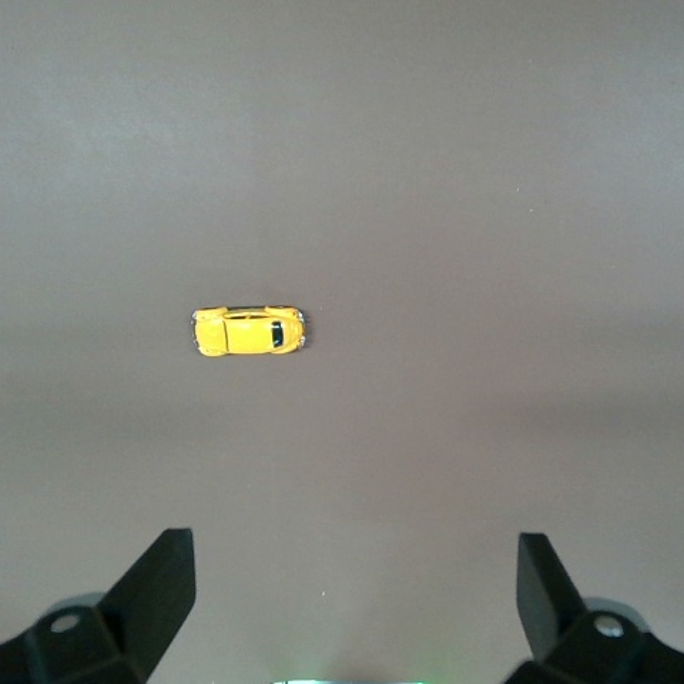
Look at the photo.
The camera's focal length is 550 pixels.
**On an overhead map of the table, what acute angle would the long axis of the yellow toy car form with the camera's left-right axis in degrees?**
3

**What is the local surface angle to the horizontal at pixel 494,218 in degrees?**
0

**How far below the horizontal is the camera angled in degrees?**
74

